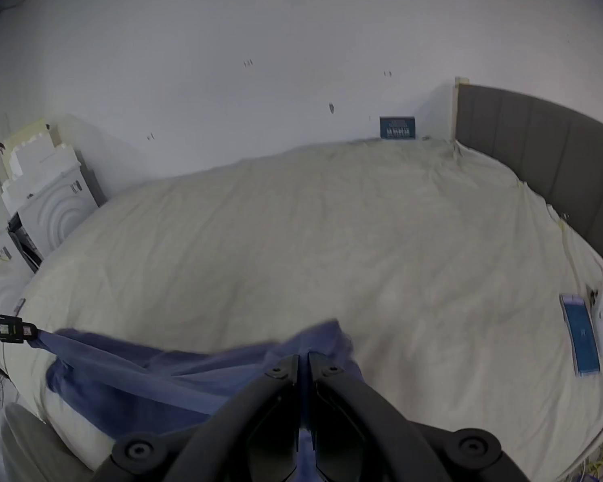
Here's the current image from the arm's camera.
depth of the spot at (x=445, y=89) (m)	0.81
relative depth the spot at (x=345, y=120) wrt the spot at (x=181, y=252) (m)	0.49
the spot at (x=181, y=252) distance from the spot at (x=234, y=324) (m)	0.26
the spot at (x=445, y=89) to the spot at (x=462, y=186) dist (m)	0.71
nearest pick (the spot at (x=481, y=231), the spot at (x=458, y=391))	spot at (x=458, y=391)
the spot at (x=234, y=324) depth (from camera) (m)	0.32
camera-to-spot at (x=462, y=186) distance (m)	0.51
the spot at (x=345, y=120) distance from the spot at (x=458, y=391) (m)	1.09
